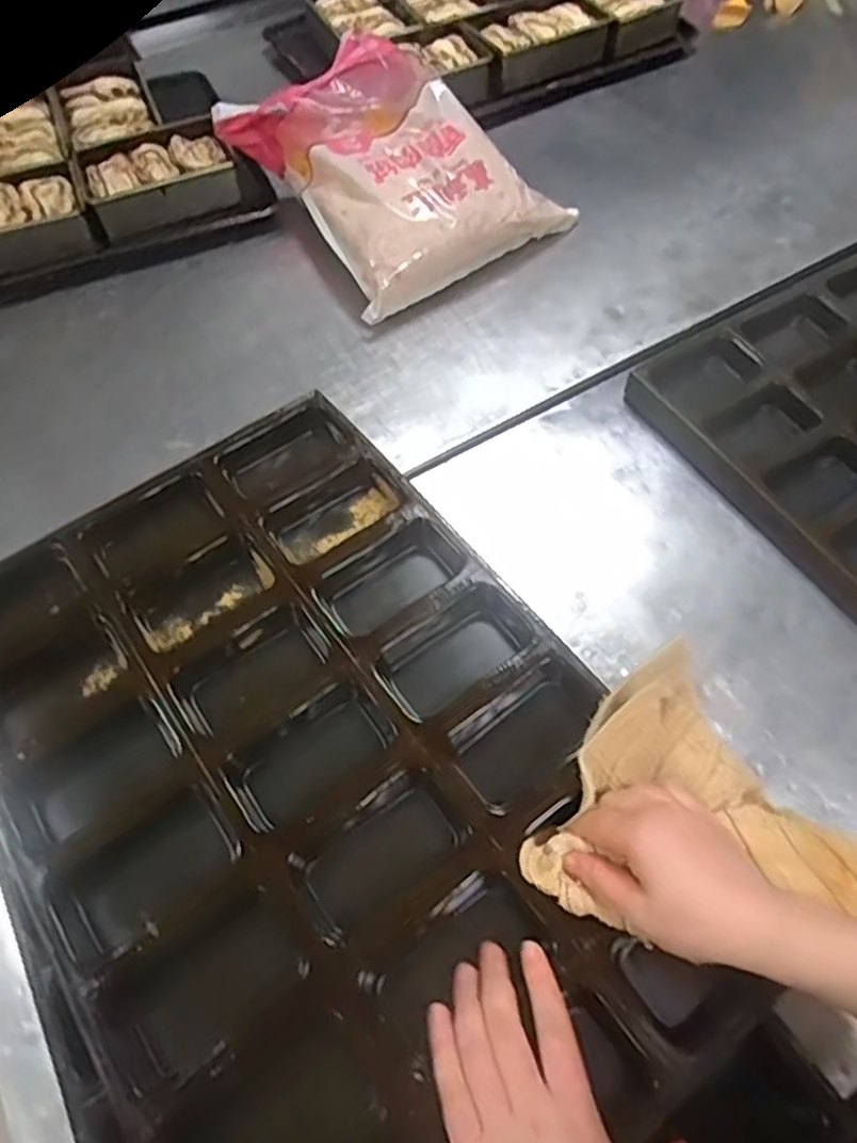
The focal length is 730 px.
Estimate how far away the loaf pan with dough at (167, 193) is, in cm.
95.3
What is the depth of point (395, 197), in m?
0.826
